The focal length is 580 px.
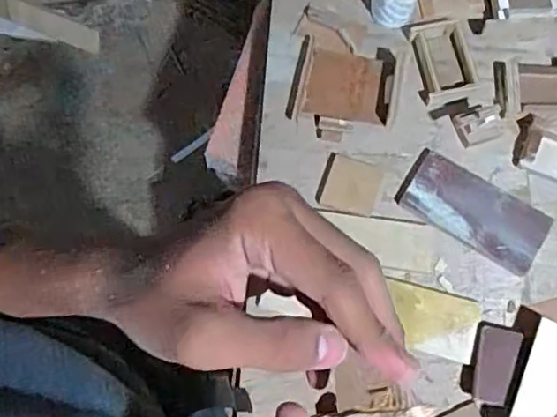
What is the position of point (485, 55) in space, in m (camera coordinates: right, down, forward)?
(0.318, -0.234, 0.857)

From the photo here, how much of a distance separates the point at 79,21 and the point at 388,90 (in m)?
1.32

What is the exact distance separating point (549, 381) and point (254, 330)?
1.992 ft

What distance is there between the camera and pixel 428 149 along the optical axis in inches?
32.12

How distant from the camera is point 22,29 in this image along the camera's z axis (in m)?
1.81

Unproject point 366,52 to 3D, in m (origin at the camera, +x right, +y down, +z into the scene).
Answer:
(0.136, -0.238, 0.870)

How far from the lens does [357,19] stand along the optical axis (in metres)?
0.89

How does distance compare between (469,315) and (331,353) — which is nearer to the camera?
(331,353)

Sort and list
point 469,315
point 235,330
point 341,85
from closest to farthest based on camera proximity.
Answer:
point 235,330
point 469,315
point 341,85

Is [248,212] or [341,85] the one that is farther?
[341,85]

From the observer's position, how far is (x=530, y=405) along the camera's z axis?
688 mm

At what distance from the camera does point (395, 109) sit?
822 mm

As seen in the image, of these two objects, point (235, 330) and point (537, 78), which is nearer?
point (235, 330)

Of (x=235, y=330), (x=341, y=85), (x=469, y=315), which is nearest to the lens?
(x=235, y=330)

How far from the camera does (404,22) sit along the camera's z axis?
0.86 meters

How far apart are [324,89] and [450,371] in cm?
42.5

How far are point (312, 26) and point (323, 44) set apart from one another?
0.123ft

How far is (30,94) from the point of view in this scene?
1784mm

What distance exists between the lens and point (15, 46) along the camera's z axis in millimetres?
1808

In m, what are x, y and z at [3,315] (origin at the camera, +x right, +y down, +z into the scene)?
(-0.143, 0.056, 0.326)

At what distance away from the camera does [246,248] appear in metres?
0.24

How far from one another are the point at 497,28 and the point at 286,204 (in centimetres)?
72.9

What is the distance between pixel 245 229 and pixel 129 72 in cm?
165.5
